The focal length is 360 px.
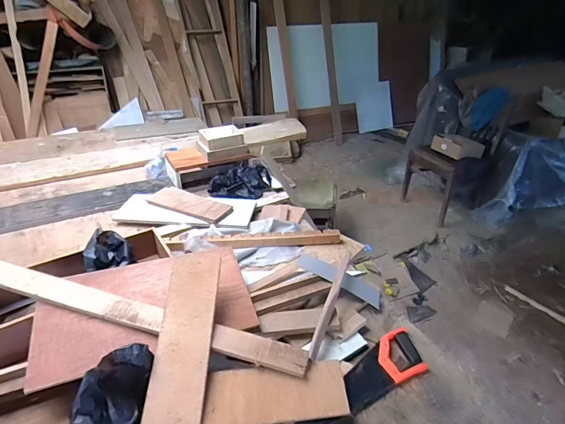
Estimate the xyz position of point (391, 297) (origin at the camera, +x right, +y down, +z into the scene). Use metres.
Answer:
(0.649, 0.505, 2.088)

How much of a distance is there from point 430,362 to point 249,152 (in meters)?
1.15

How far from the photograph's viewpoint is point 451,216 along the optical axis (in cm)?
250.5

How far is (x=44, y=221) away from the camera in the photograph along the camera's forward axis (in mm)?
1399

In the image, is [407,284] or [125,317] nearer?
[125,317]

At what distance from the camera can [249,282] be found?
115.4 centimetres

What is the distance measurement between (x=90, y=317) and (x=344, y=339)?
0.61 meters

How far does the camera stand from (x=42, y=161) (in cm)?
174.4

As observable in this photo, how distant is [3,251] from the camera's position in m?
1.27

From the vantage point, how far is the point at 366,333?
0.96 metres

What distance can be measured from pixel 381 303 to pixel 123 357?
0.67 m

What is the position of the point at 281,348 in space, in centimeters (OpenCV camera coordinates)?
(-0.1, 31.0, 82.3)

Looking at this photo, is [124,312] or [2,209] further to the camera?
[2,209]

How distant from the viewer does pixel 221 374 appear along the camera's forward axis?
2.647ft

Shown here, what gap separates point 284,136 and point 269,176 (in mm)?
555

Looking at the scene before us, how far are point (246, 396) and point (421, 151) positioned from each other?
2.30 metres

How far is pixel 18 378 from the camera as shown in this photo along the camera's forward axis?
31.79 inches

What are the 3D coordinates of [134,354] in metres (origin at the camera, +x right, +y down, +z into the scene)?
(-0.305, 0.296, 0.774)

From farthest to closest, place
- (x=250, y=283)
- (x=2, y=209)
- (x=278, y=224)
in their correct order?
1. (x=2, y=209)
2. (x=278, y=224)
3. (x=250, y=283)

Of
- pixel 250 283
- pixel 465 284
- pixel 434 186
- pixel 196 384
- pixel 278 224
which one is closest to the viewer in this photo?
pixel 196 384

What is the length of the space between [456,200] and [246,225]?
1852mm

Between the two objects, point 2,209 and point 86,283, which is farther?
point 2,209

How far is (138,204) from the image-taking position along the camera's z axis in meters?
1.45
